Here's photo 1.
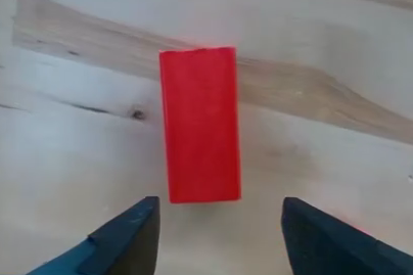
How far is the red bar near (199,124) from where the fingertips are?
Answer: Approximately 3.8 cm
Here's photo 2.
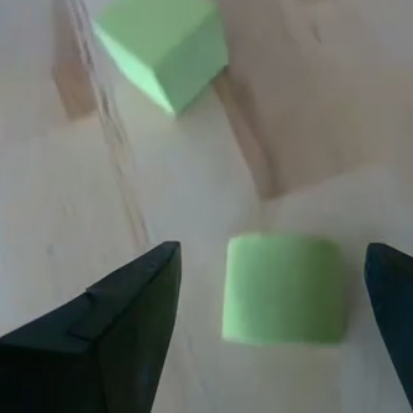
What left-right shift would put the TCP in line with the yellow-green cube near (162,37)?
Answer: 3.5 cm left
